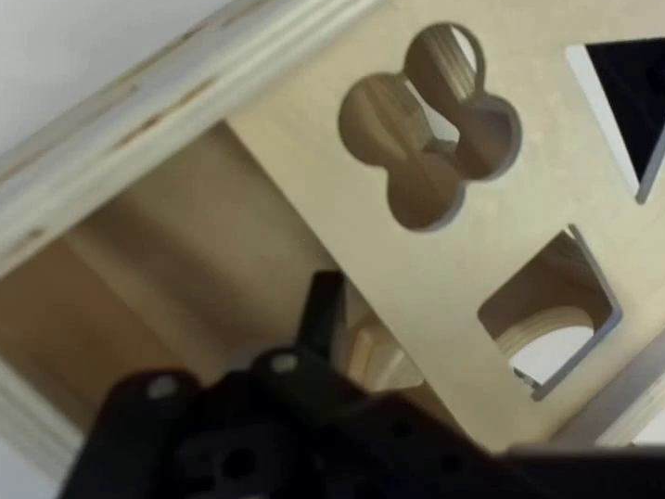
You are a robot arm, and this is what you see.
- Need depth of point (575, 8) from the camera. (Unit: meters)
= 0.145
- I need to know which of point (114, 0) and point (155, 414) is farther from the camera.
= point (114, 0)
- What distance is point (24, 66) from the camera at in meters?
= 0.229
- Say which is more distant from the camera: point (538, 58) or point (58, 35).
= point (58, 35)
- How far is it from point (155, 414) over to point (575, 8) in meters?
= 0.119
